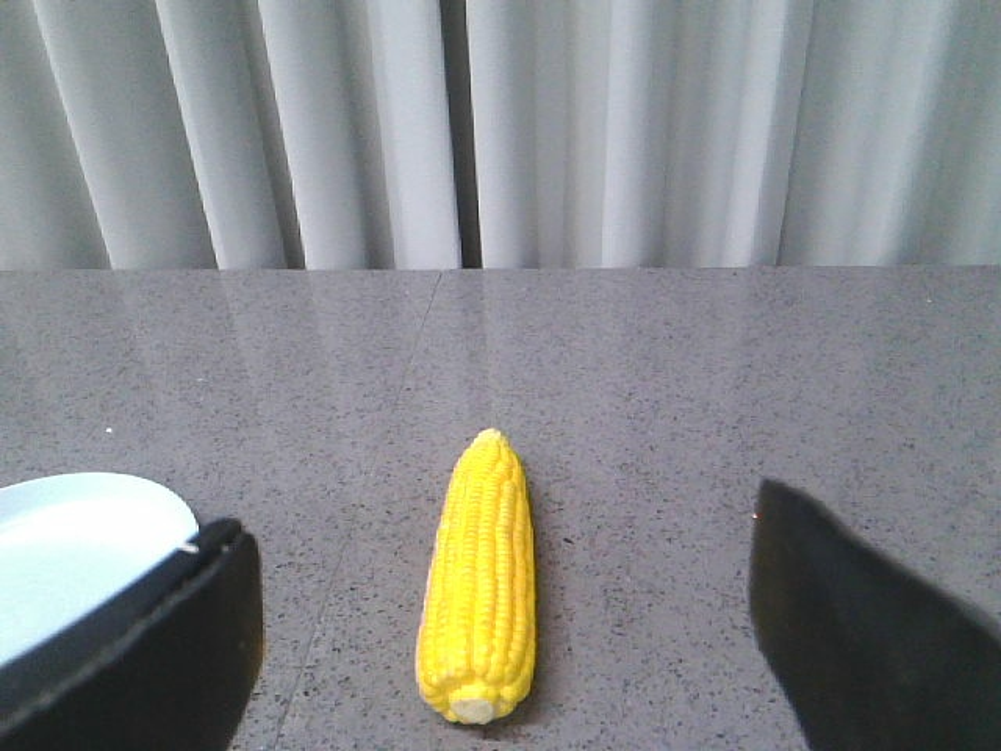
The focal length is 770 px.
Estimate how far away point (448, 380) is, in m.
0.568
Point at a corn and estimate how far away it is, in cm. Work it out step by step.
Position in the image: (477, 625)
Edges: (429, 576), (534, 576)
Size in pixels = 534 - 429 = 105 px
Actual size: about 4.8 cm
Depth = focal length * actual size / size in pixels = 770 * 4.8 / 105 = 35.2 cm
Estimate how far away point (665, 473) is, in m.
0.468
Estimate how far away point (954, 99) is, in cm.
64.5
